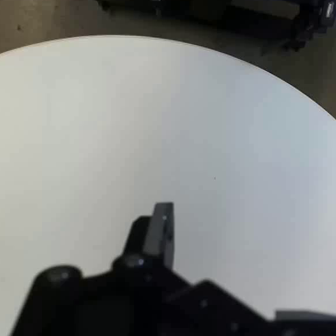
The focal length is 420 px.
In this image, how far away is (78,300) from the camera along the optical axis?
103mm

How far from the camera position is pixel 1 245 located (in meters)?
0.632

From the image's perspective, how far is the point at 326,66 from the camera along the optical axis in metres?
1.381

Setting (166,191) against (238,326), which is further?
(166,191)

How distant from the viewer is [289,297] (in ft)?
2.057

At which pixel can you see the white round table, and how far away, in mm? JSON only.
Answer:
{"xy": [69, 138], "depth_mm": 609}

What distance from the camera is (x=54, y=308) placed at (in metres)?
0.100

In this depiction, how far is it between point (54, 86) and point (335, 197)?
17.19 inches

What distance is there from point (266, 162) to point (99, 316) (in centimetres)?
51.9

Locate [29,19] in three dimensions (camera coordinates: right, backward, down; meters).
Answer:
(-0.433, -1.381, -0.468)

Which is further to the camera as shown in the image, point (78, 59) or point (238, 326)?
point (78, 59)

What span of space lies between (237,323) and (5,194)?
0.587 meters

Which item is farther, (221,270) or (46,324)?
(221,270)

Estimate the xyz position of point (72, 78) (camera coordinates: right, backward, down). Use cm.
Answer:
(-13.3, -61.0, -12.7)

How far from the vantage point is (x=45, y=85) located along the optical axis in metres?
0.609

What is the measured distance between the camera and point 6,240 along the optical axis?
2.071 feet

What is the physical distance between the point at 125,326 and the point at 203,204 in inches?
19.73

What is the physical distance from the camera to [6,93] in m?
0.610
